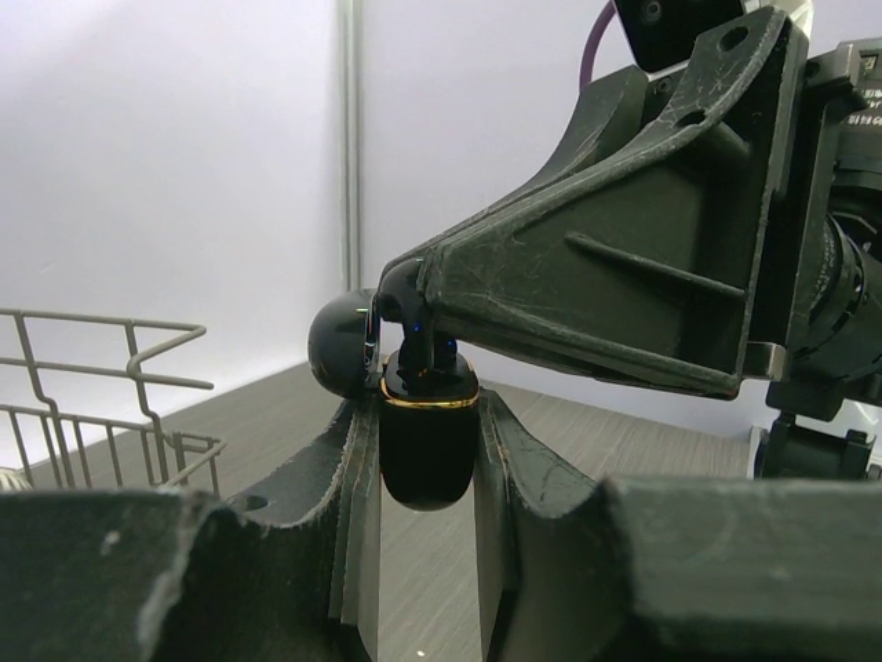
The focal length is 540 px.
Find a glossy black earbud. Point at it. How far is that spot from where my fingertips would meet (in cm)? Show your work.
Where the fingertips would meet: pixel (430, 400), depth ≈ 14.9 cm
Glossy black earbud: pixel (345, 331), depth ≈ 11.3 cm
Forward = object depth - fingertip depth = 11.3 - 14.9 = -3.6 cm
Right of the fingertips ≈ -1.7 cm
Down from the fingertips ≈ -1.9 cm
Distance = sqrt(forward^2 + right^2 + down^2) = sqrt((-3.6)^2 + (-1.7)^2 + (-1.9)^2) = 4.4 cm
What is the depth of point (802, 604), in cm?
3.0
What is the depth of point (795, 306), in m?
0.137
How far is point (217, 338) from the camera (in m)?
0.835
